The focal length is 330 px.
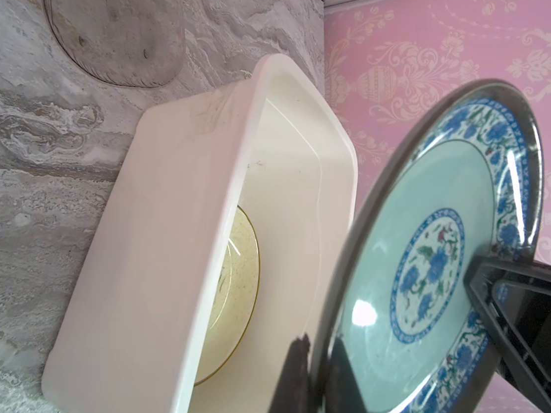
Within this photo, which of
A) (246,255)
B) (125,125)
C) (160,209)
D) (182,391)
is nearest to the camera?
(182,391)

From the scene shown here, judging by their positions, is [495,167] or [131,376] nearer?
[495,167]

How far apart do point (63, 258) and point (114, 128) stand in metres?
0.123

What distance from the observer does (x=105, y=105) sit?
13.74 inches

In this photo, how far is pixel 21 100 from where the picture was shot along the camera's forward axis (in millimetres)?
295

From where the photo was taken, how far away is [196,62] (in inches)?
17.24

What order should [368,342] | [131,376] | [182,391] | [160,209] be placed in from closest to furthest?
1. [368,342]
2. [182,391]
3. [131,376]
4. [160,209]

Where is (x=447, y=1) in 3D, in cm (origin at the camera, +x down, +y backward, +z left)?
(-40.7, -62.6, -36.6)

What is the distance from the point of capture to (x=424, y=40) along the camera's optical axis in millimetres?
663

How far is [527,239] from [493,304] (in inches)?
1.48

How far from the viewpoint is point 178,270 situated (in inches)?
9.80

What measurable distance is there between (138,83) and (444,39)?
2.001 feet

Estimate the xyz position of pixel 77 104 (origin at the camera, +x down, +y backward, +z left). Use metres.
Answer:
(-0.091, -0.329, 0.181)

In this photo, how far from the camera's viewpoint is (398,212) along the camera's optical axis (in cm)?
11.2

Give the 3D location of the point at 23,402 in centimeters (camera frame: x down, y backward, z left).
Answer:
(14.6, -32.0, 20.1)

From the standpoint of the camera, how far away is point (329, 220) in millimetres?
437

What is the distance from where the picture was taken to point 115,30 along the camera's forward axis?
0.349 m

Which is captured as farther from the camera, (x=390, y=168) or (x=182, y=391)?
(x=182, y=391)

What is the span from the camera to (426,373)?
15.6cm

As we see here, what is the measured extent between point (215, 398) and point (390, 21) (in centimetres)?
74.0

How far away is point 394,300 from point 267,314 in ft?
1.105

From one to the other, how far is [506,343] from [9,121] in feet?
1.218
